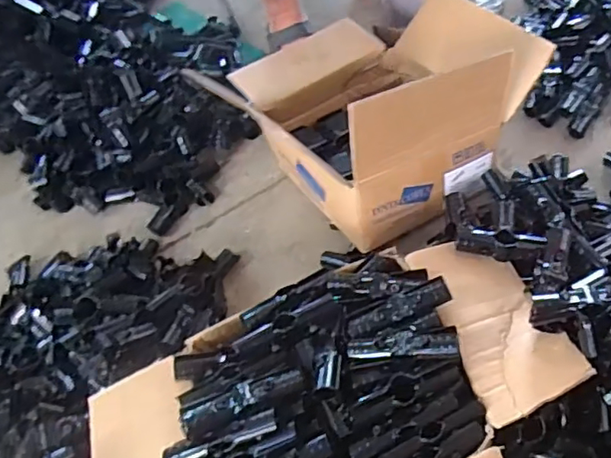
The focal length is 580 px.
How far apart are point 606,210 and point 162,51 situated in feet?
3.220

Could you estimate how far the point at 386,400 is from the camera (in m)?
0.645

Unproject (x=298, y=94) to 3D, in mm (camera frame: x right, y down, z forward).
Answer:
(-4, -242, 1073)

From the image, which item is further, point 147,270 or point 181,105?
point 181,105

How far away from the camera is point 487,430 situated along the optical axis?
62.1cm

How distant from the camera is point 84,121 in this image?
1241mm

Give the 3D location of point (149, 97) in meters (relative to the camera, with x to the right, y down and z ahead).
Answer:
(-0.290, -0.256, 1.231)

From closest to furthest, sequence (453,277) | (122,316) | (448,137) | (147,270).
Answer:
(453,277) → (448,137) → (122,316) → (147,270)

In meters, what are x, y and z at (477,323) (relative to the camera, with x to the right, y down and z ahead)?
(0.214, 0.118, 0.689)

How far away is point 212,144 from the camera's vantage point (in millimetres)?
1192

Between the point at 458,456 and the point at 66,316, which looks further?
the point at 66,316

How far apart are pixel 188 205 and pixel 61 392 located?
401 millimetres

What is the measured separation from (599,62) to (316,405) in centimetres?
85.6

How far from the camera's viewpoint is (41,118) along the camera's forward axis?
1367 mm

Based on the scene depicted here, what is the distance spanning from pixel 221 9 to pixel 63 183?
1.930 ft

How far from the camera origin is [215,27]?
1446 millimetres

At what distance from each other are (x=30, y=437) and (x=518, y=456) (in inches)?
24.54

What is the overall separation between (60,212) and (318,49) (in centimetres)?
59.5

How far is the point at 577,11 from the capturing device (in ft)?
3.745

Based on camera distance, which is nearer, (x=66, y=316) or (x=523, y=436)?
(x=523, y=436)

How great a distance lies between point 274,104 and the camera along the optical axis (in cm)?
106.4

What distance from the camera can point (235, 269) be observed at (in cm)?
102.2

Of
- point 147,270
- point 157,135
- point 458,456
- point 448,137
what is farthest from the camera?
point 157,135
